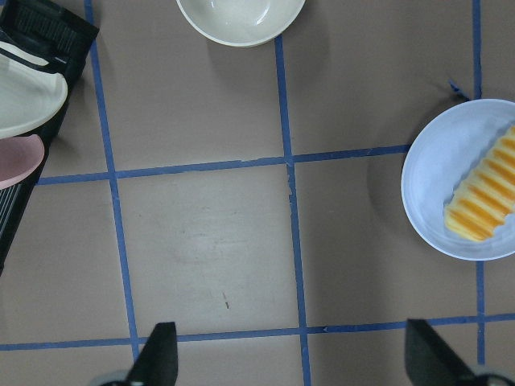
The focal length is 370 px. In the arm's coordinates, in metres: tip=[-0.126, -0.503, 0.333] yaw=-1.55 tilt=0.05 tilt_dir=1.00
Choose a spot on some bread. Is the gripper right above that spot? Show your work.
Bread: at (484, 199)
Spot straight below the gripper: (282, 215)
Gap right in the image ≈ 0.239 m
Gap up in the image ≈ 0.022 m
Image right, in the arm's axes = (cos(yaw), sin(yaw)) = (cos(-1.55), sin(-1.55)) = (0.021, -1.000)
Image up, in the arm's axes = (-sin(yaw), cos(yaw)) = (1.000, 0.021)
Move = gap right × image right + gap up × image up = 0.239 × (0.021, -1.000) + 0.022 × (1.000, 0.021) = (0.027, -0.239) m
Target = tip + move = (-0.126, -0.503) + (0.027, -0.239) = (-0.099, -0.742) m
Length of the move = √(0.027² + (-0.239)²) = 0.241 m
Lined up (within 0.02 m)? 0.241 ≥ 0.02, so no
